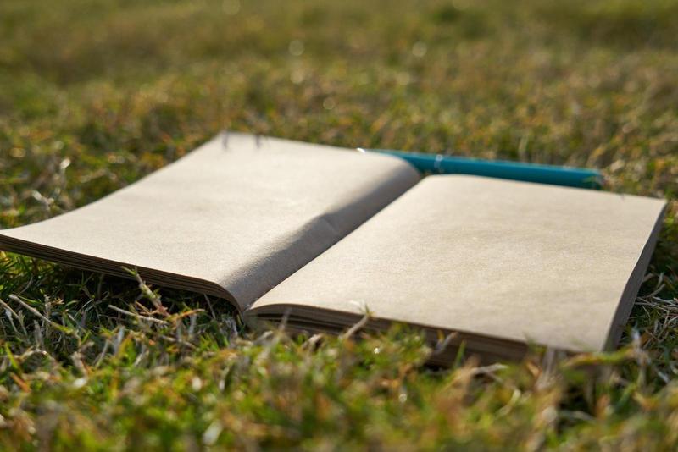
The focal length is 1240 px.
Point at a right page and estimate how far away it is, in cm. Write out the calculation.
Position in the image: (486, 267)
Endpoints: (252, 307), (652, 250)
Size in the image = sqrt((652 - 252)**2 + (307 - 250)**2) = 404 px
Actual size ~ 15.4 cm
Depth = focal length * actual size / size in the image = 1240 * 15.4 / 404 = 47.3 cm
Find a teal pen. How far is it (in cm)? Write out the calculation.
Position in the image: (499, 168)
Endpoints: (358, 148), (601, 180)
Size in the image = sqrt((601 - 358)**2 + (180 - 148)**2) = 245 px
Actual size ~ 12.1 cm
Depth = focal length * actual size / size in the image = 1240 * 12.1 / 245 = 61.2 cm
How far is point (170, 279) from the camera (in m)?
0.472
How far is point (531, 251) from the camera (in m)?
0.487
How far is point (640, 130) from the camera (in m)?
0.720
